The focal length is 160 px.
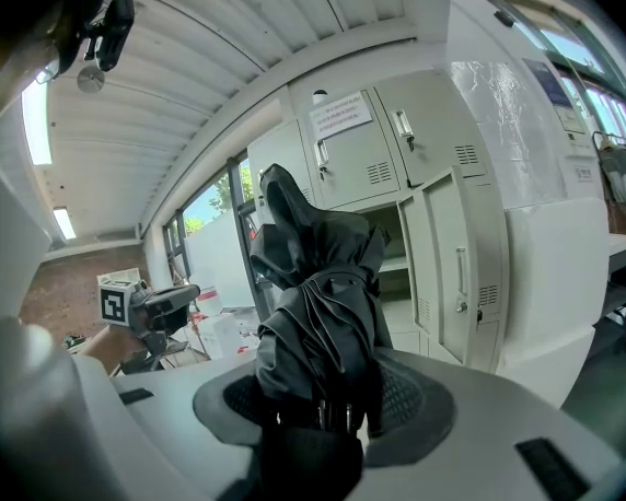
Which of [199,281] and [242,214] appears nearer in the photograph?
[199,281]

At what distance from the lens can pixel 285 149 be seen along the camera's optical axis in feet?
2.15

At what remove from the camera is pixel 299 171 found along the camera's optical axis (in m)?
0.63

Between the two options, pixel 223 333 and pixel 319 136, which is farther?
pixel 223 333

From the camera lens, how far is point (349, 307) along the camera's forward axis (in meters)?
0.08

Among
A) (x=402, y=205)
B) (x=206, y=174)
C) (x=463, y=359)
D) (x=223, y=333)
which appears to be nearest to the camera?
(x=463, y=359)

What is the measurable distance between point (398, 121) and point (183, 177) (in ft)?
8.61

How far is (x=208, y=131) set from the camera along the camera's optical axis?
1.47 meters

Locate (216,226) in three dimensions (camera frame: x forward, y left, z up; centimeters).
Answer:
(213.5, 134.9, 34.1)

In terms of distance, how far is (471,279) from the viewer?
234 mm

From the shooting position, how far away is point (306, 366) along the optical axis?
0.243 feet

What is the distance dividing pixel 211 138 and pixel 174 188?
3.792 feet

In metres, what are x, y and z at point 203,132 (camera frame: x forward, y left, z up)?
(1.514, 1.270, 1.370)

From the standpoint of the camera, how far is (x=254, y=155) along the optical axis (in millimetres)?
733

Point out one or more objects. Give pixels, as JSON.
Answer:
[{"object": "umbrella", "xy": [320, 309]}]

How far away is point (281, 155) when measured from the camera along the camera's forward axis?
0.67 meters

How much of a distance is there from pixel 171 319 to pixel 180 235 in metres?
3.20

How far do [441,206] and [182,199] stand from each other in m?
3.31
